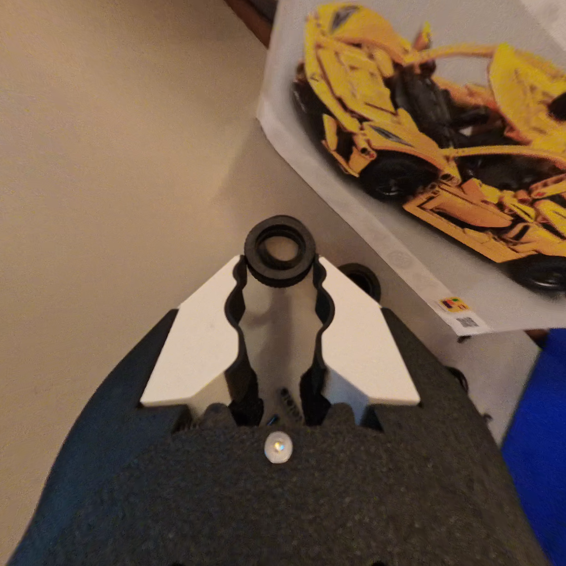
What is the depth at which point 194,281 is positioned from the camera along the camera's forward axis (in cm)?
17.5

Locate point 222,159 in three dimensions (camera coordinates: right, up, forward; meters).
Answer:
(-0.049, 0.100, 0.192)

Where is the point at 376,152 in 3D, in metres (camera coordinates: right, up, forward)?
(0.059, 0.083, 0.150)

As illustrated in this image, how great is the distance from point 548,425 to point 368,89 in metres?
0.295

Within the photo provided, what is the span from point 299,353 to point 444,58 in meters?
0.182

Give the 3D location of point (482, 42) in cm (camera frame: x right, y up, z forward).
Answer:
(7.8, 9.4, 9.3)

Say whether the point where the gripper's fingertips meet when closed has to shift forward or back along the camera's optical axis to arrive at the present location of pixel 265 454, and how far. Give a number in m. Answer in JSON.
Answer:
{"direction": "back", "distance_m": 0.103}

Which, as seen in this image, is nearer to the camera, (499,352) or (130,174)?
(130,174)

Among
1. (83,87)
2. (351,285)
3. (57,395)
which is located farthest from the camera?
(83,87)

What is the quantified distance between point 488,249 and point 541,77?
3.59 inches

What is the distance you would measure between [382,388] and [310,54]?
0.175 metres

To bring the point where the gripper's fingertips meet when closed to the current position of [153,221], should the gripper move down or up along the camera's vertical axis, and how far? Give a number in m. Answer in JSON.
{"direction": "up", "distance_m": 0.030}

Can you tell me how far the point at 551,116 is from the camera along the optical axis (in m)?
0.097

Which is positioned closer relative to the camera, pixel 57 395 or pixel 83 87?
pixel 57 395

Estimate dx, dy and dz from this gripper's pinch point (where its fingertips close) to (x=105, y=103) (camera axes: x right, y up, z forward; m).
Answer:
(-0.131, 0.118, 0.024)

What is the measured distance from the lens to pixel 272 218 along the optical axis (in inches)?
5.63

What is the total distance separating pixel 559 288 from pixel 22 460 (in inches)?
13.28

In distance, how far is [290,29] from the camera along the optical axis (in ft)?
0.445

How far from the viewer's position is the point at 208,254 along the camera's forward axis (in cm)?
18.0

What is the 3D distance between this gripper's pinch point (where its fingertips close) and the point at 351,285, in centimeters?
5.8

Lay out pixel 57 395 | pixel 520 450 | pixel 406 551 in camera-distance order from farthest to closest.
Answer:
pixel 520 450 > pixel 57 395 > pixel 406 551

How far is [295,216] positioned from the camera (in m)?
0.201

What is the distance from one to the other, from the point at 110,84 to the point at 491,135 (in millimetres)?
250

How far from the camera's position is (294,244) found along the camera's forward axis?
155mm

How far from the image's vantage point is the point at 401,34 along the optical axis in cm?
10.5

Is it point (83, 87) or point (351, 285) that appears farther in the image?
point (83, 87)

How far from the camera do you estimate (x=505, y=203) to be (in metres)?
0.129
